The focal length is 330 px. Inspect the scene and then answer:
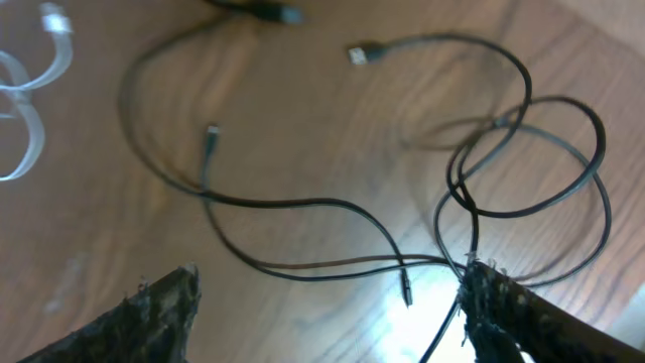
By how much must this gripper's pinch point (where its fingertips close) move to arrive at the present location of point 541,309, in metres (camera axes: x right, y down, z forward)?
(0.051, -0.005, -0.020)

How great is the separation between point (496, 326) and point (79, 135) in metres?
0.39

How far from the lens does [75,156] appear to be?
13.24 inches

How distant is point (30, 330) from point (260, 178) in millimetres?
308

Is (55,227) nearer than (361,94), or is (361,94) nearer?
(361,94)

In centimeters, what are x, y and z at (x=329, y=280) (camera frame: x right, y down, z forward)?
(1.0, 10.3, 33.5)

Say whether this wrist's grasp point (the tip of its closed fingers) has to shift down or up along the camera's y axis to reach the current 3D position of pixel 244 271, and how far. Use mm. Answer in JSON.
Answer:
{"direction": "down", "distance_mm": 60}

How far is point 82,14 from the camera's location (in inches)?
12.72

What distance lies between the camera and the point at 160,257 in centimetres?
34.2

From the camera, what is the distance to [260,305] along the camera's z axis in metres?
0.34

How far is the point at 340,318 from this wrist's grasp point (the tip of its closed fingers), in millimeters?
267

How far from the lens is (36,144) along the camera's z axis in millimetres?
337

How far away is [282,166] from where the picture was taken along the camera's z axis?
32.7cm

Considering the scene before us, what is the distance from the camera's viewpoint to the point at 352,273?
33.3cm

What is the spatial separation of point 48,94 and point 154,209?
159 mm

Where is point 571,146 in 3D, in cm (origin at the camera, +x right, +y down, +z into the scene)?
(24.3, -3.2, 31.2)

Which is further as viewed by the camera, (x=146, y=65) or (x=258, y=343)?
(x=258, y=343)

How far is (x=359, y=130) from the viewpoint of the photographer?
32.0 centimetres

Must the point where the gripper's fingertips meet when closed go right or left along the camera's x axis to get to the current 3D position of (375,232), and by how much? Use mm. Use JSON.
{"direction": "right", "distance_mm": 56}

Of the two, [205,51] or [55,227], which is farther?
[55,227]

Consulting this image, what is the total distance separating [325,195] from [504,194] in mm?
176

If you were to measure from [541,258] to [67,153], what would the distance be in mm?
495

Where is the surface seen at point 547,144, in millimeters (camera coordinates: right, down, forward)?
(220, -34, 313)

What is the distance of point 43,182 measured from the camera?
340mm

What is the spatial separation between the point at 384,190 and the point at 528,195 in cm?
14.1
